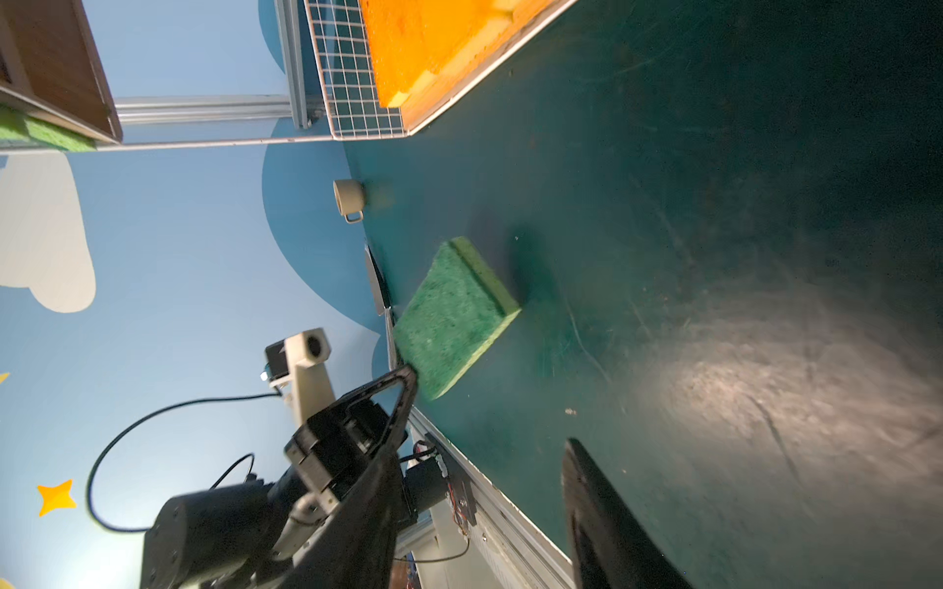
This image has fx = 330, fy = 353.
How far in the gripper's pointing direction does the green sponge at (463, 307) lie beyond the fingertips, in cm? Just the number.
14.8
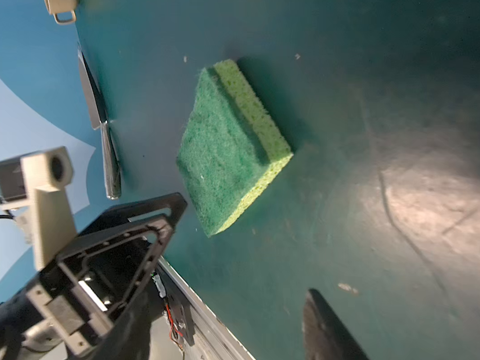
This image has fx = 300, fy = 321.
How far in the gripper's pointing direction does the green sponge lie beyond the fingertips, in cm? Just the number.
9.9
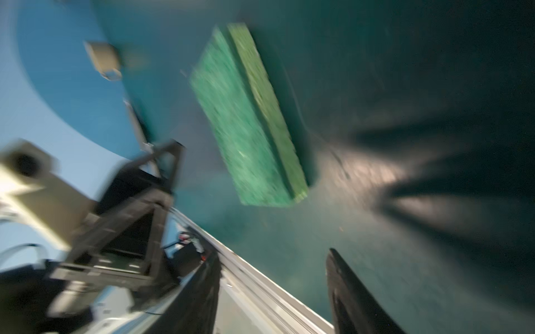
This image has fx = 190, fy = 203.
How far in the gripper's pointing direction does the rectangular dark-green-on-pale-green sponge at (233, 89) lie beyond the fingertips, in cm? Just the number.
7.6
